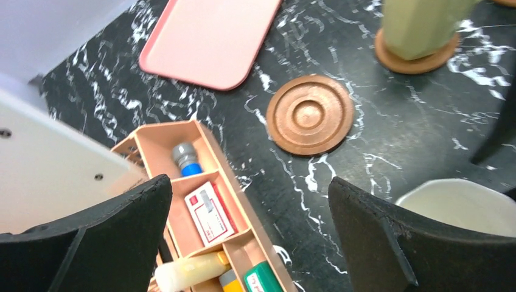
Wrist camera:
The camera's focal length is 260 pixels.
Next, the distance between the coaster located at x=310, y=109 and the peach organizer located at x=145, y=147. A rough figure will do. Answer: 21 cm
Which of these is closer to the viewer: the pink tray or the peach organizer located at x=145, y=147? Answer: the peach organizer
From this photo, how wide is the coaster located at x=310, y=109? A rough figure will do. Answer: 11 cm
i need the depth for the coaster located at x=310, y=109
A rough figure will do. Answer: 34 cm
